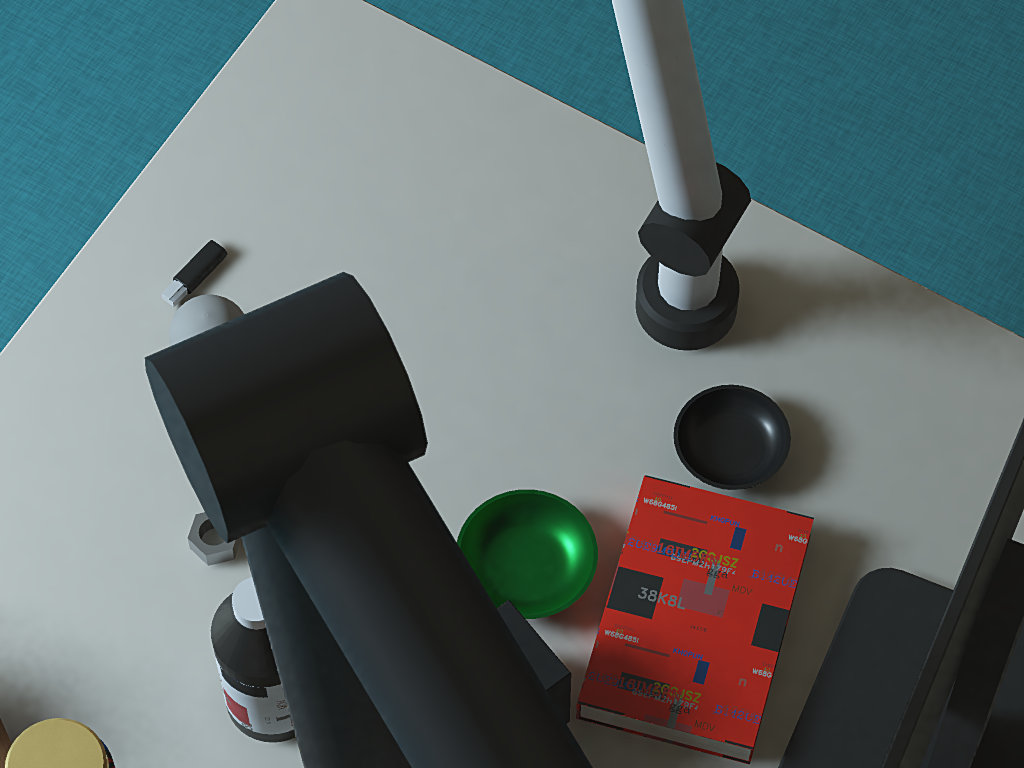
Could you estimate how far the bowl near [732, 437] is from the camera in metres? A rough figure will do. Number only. 2.2
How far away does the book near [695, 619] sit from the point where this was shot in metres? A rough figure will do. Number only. 2.1
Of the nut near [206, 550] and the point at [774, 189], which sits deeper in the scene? point at [774, 189]
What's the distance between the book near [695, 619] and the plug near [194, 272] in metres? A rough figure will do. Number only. 0.4
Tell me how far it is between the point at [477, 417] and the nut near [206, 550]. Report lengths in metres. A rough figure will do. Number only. 0.2
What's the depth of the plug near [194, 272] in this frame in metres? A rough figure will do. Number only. 2.2
